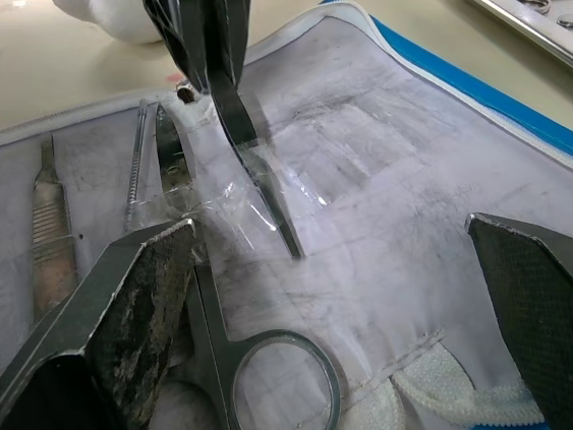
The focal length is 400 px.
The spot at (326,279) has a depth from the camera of 9.7 centimetres.
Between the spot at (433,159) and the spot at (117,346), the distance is 9.3 centimetres.
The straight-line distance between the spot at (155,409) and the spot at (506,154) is 10.9 centimetres.
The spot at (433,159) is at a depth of 11.4 centimetres.
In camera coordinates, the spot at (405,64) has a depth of 14.6 centimetres.
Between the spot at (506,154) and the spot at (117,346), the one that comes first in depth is the spot at (117,346).
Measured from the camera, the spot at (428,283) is 9.3 centimetres away.
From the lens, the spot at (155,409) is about 7.6 centimetres away.
